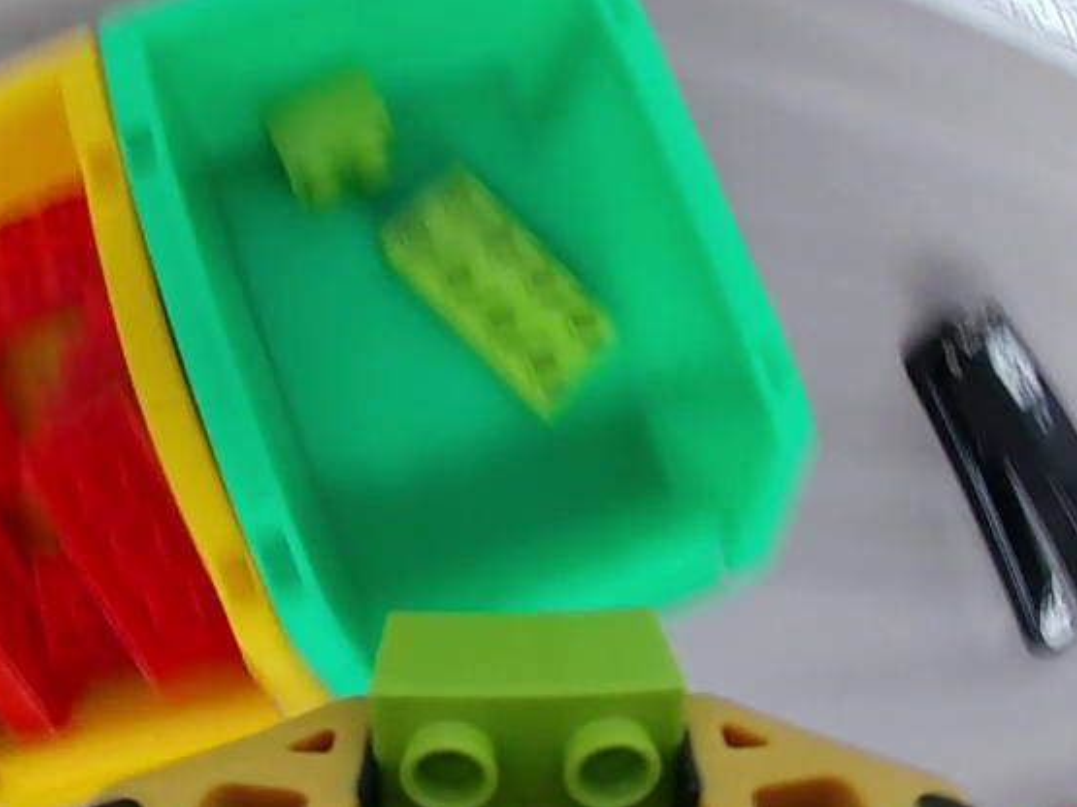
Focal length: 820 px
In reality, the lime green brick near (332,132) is 30 mm wide.
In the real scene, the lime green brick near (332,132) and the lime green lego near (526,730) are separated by 172 mm, point to point.
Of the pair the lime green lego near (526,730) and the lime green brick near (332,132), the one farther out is the lime green brick.
